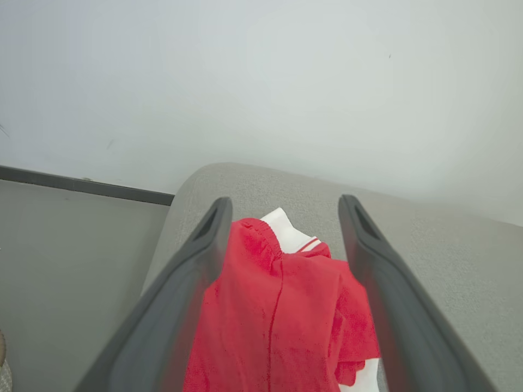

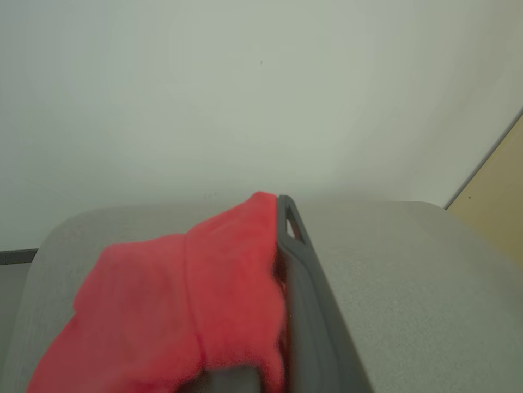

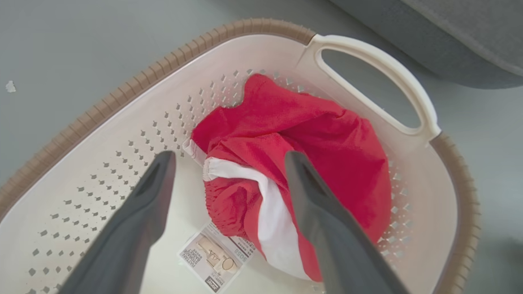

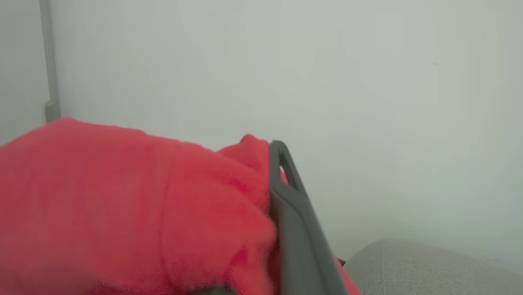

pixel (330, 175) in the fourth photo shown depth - 67.9 centimetres
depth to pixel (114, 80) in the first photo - 59.0 centimetres
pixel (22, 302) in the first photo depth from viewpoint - 52.8 centimetres
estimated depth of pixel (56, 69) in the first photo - 57.0 centimetres
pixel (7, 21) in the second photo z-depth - 38.9 centimetres
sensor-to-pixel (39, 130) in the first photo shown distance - 65.3 centimetres
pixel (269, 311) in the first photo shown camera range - 15.0 centimetres
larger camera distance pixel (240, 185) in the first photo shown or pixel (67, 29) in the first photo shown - Pixel (67, 29) in the first photo shown
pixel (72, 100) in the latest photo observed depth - 84.2 centimetres
